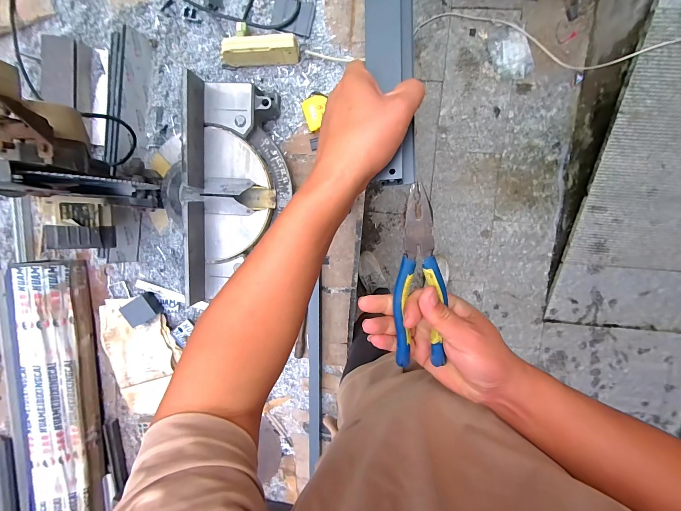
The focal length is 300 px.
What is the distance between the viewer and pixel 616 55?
1.138 metres

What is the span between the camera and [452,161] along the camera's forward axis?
1354mm

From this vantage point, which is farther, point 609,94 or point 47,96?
point 609,94

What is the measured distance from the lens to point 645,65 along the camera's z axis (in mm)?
1027

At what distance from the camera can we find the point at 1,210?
0.758 meters

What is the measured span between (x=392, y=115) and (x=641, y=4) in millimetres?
1500

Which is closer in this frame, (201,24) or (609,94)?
(201,24)

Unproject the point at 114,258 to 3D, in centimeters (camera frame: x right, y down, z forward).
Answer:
(-53.6, 0.8, 70.8)

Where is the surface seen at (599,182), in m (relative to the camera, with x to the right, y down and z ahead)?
(1.023, -0.287, 1.178)

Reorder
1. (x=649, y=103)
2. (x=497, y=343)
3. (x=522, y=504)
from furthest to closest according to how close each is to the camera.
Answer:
(x=649, y=103)
(x=497, y=343)
(x=522, y=504)

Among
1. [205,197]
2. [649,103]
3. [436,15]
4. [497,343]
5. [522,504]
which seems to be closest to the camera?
[522,504]

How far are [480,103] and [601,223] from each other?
0.711 m

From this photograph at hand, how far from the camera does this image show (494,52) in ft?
4.293

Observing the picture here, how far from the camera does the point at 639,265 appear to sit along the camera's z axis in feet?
4.201

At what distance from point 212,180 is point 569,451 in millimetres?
715

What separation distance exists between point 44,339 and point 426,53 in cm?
165.8

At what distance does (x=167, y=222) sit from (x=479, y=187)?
125.5cm

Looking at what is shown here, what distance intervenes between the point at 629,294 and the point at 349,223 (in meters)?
1.455

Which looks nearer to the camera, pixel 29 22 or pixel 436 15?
pixel 29 22

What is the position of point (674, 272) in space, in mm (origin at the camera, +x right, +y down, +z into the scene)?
(1450, 73, 1295)

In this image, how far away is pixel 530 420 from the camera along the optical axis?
0.297 m

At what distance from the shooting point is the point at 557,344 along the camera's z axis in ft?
4.601

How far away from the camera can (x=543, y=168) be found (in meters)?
1.328
